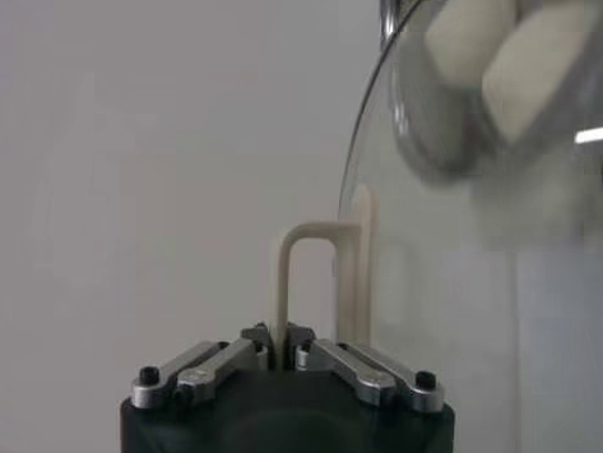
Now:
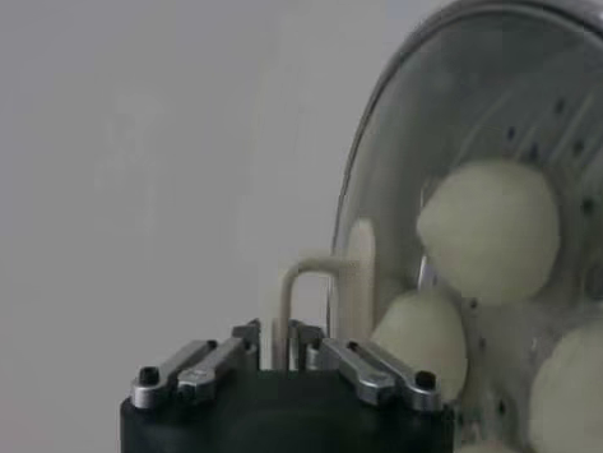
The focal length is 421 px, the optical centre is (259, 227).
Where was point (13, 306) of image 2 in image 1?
[85, 155]
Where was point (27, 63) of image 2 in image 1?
out of view
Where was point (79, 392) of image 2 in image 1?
[149, 227]
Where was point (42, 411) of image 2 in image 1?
[117, 247]
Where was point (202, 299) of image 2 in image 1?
[254, 133]
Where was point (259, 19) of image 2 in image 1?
out of view
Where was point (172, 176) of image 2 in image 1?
[220, 21]
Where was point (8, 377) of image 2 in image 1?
[85, 219]
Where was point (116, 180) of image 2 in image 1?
[170, 32]
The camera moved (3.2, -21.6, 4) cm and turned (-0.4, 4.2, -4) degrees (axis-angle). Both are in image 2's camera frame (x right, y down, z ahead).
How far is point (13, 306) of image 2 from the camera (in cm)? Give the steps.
Match in image 1: (85, 155)
Lens distortion: small
Corrected for the turn = (85, 155) rotated by (0.4, -4.2, 4) degrees = (53, 136)
Disparity in y = 136 − 306 = -170 px
Pixels from centre = 136 − 227 = -91 px
Depth = (focal length × move down − pixels from centre × move ahead) ÷ disparity = (421 × (-21.6) − (-91) × 4) ÷ (-170) = (-9093.6 − (-364)) ÷ (-170) = -8729.6 ÷ (-170) = 51.4 cm
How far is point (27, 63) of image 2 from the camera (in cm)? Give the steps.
Match in image 1: out of view, so can't triangulate
Depth by eye ≈ 47.7 cm
